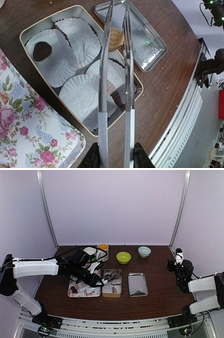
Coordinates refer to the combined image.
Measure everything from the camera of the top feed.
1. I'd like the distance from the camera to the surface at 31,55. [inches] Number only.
5.9
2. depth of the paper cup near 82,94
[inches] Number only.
7.6
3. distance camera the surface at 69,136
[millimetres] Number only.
176
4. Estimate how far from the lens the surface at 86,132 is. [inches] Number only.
7.6
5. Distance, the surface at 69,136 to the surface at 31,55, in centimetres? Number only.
14.6
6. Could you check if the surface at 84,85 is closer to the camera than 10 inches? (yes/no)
Yes
